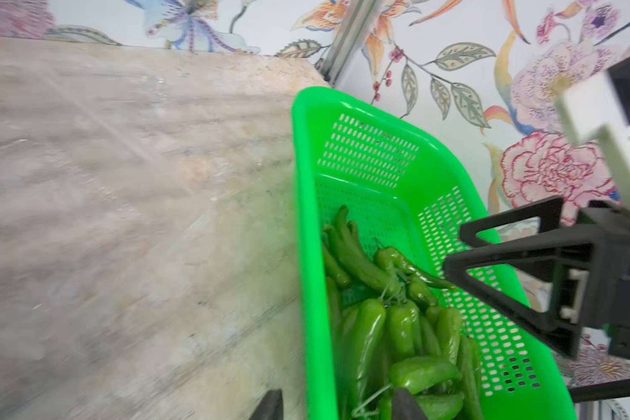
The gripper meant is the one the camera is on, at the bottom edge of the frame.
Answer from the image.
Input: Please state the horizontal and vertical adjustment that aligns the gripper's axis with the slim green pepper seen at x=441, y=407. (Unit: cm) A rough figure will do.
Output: 8 centimeters to the right, then 11 centimeters down.
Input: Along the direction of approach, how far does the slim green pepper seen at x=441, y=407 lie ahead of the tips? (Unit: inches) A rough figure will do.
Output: Around 3 inches.
